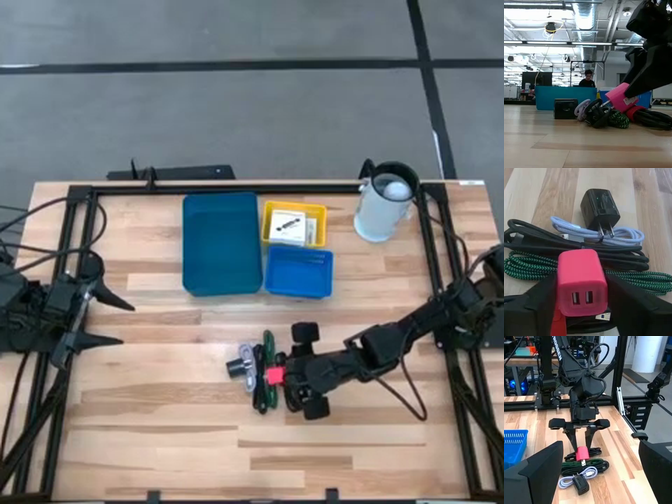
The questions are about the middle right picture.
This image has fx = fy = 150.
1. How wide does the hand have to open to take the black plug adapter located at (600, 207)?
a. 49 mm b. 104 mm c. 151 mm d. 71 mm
a
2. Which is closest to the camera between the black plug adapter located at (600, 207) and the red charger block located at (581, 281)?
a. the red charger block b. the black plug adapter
a
